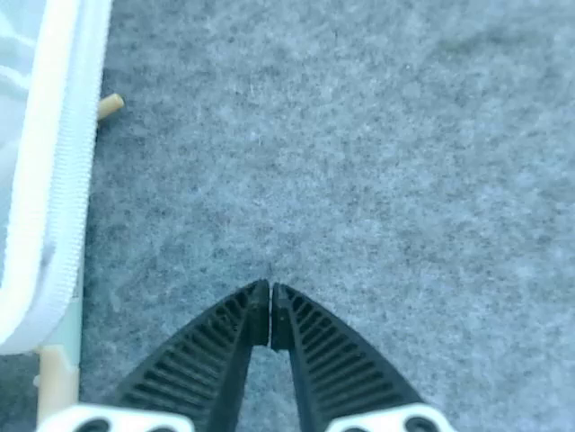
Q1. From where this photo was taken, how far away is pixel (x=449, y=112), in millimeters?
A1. Roughly 141 millimeters from the viewpoint.

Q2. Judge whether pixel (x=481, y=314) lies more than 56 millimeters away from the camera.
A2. yes

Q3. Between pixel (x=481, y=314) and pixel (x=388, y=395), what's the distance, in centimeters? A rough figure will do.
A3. Best guess: 6 centimeters.

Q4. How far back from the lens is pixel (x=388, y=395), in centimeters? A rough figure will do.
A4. Approximately 8 centimeters.

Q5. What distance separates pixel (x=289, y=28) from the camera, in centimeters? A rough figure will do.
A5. 16 centimeters or so.

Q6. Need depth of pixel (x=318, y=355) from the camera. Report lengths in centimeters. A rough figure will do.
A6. Approximately 10 centimeters.

